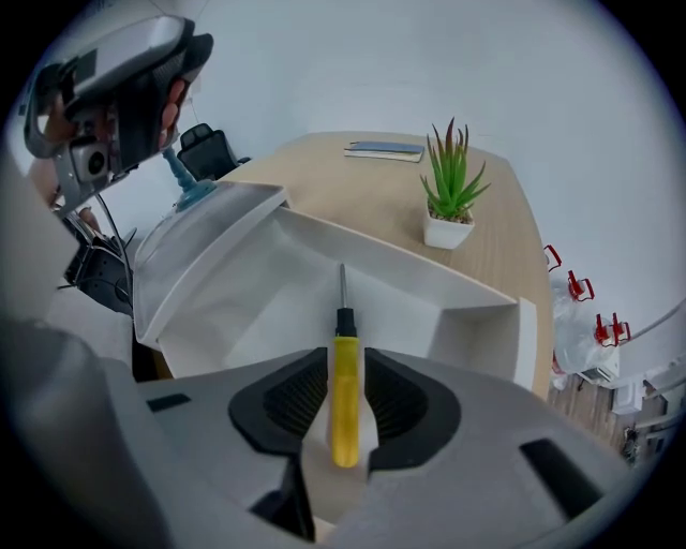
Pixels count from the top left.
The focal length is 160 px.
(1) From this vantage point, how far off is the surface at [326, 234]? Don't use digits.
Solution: fifteen centimetres
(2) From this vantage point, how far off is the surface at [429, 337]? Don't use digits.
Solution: thirteen centimetres
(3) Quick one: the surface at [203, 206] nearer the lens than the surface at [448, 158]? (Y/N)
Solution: N
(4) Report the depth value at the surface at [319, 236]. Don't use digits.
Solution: sixteen centimetres
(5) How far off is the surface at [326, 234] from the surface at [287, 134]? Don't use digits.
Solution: one hundred fifteen centimetres
